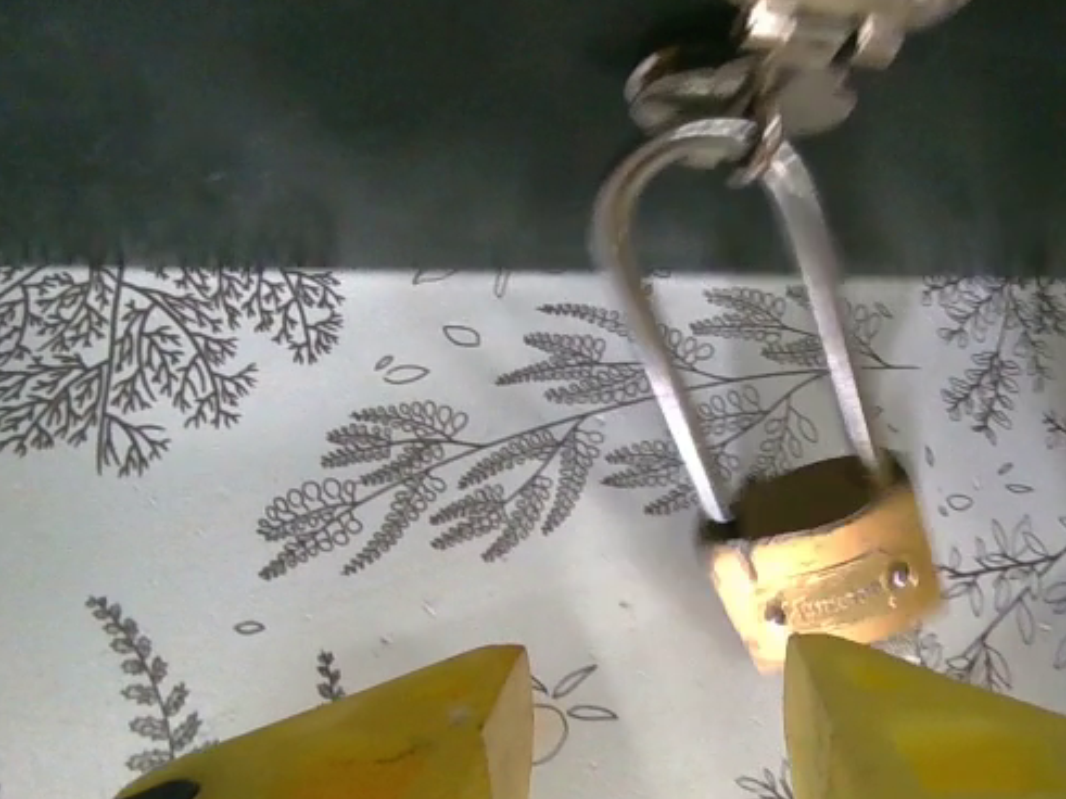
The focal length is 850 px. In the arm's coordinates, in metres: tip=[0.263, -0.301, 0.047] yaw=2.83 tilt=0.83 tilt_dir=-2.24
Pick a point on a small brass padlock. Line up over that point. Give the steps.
Small brass padlock: at (817, 550)
Spot straight below the gripper: (582, 673)
Error right in the picture: about 0.026 m
Error up in the picture: about 0.016 m
Picture right, in the arm's axes = (cos(yaw), sin(yaw)) = (cos(2.83), sin(2.83)) = (-0.952, 0.307)
Picture up, in the arm's axes = (-sin(yaw), cos(yaw)) = (-0.307, -0.952)
Move = error right * picture right + error up * picture up = 0.026 * (-0.952, 0.307) + 0.016 * (-0.307, -0.952) = (-0.030, -0.007) m
Goal = tip + move = (0.263, -0.301) + (-0.030, -0.007) = (0.233, -0.308) m
Length of the move = sqrt((-0.030)^2 + (-0.007)^2) = 0.031 m
Lined up before moving (within 0.02 m)? 0.031 >= 0.02, so no
